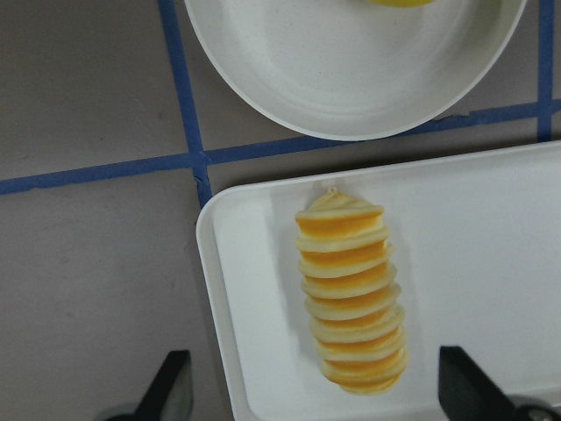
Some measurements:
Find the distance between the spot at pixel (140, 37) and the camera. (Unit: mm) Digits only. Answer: 257
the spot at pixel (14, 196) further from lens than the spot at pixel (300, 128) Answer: yes
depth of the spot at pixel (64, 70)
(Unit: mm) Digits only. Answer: 262
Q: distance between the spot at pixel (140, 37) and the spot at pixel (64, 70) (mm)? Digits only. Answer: 55
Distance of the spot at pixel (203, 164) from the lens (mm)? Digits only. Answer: 281
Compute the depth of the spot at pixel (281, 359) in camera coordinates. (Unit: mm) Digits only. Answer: 327
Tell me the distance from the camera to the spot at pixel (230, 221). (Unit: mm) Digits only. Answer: 292
